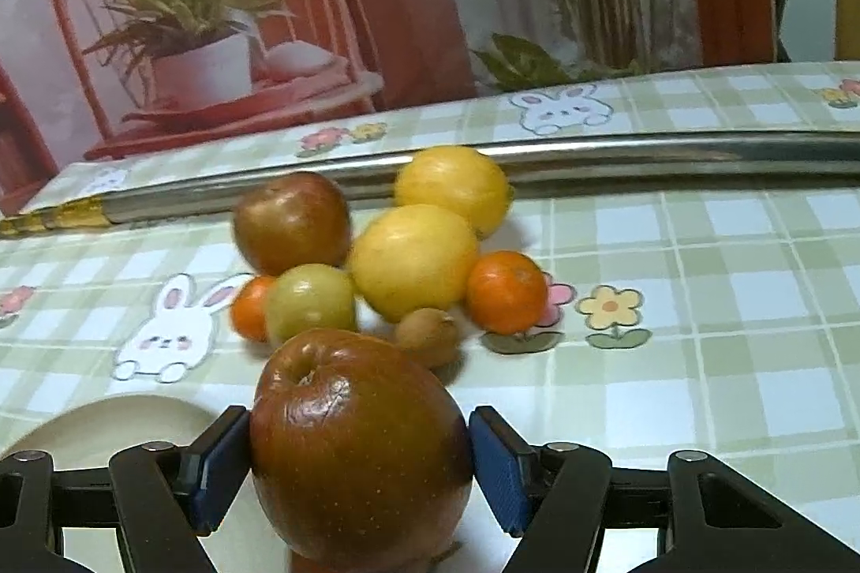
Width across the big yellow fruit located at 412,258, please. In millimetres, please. Roughly 60 millimetres.
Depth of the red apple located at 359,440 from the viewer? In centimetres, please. Roughly 11.8 centimetres.
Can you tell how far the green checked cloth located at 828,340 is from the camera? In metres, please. Roughly 0.197 metres.
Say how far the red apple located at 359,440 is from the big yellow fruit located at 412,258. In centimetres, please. Roughly 15.3 centimetres.
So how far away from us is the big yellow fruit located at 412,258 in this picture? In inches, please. Roughly 10.3 inches.
